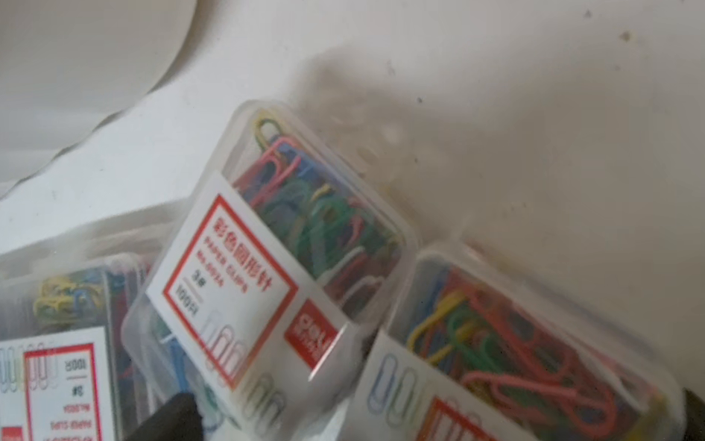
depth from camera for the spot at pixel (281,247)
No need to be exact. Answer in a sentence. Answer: The camera's distance to the spot at pixel (281,247) comes out to 108 mm.
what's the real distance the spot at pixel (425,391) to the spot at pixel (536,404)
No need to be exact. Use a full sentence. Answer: The spot at pixel (425,391) and the spot at pixel (536,404) are 19 mm apart.
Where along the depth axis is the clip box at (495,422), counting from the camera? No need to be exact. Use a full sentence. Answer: The clip box at (495,422) has a depth from the camera of 86 mm.
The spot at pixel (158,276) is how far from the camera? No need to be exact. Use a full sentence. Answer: The distance from the camera to the spot at pixel (158,276) is 126 mm.
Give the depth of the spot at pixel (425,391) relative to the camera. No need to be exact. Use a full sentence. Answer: The depth at the spot at pixel (425,391) is 92 mm.
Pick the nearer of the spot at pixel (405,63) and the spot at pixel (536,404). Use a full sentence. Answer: In this photo, of the spot at pixel (405,63) and the spot at pixel (536,404), the one closer to the camera is the spot at pixel (536,404).
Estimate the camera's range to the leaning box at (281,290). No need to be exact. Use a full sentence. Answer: The z-distance from the camera to the leaning box at (281,290) is 108 mm.
